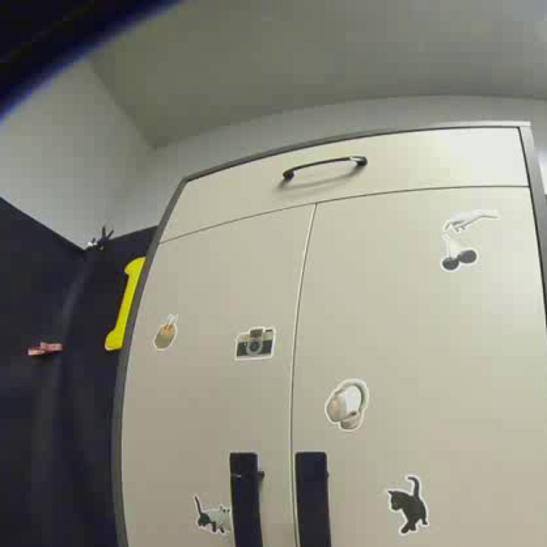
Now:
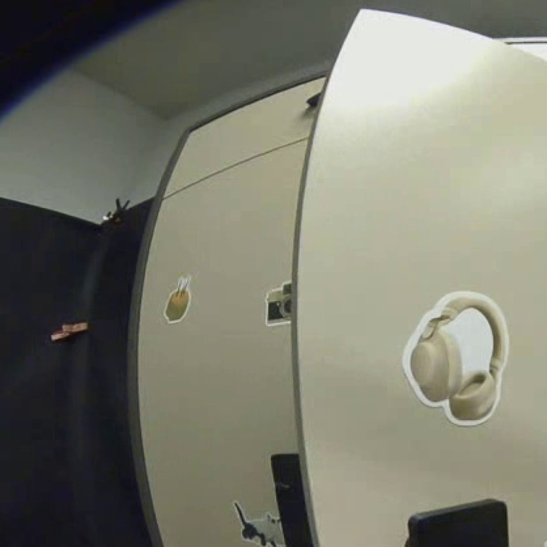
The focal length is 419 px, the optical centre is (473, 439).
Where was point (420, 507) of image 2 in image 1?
[331, 453]
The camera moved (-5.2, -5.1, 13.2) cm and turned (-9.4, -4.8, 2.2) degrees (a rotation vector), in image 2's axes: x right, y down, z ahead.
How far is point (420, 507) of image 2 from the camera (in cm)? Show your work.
In image 1: (331, 453)
Lens distortion: too large to triangulate
Depth by eye ≈ 12.1 cm
